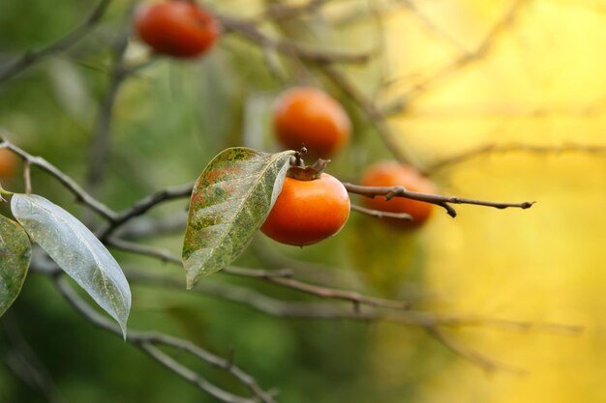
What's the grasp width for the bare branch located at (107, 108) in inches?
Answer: about 0.5 in
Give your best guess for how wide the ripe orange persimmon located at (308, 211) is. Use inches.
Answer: about 2.2 in
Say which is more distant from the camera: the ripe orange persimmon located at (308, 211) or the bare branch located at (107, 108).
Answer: the bare branch
